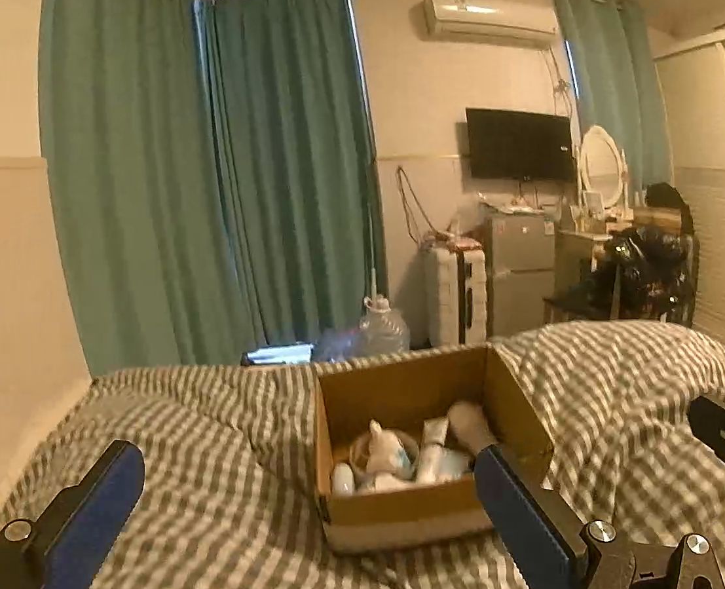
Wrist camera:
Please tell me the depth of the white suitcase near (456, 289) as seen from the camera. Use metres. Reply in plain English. The scene depth at the white suitcase near (456, 289) is 2.07 m.
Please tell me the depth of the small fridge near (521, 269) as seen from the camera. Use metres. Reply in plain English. The scene depth at the small fridge near (521, 269) is 2.10 m.
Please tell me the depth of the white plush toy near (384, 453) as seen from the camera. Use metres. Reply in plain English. The scene depth at the white plush toy near (384, 453) is 0.42 m.
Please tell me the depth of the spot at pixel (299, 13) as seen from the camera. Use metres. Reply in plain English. The scene depth at the spot at pixel (299, 13) is 2.14 m.
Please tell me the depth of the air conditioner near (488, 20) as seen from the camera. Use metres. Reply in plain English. The scene depth at the air conditioner near (488, 20) is 2.00 m.
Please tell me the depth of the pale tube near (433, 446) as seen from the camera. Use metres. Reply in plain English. The scene depth at the pale tube near (433, 446) is 0.43 m.
